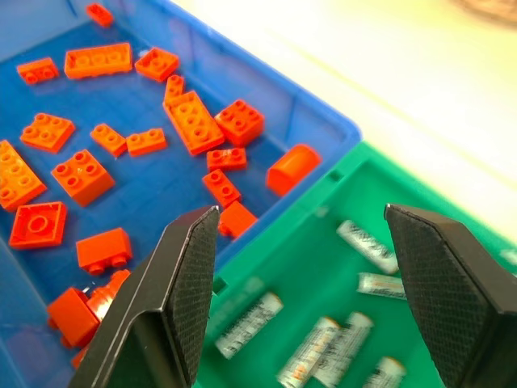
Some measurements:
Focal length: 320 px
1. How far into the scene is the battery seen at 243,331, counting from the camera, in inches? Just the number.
7.6
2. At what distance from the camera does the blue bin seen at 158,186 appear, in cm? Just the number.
24.8
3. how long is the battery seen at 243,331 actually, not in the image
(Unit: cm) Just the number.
4.7
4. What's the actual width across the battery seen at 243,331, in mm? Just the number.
13
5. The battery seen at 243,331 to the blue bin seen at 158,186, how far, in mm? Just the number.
125
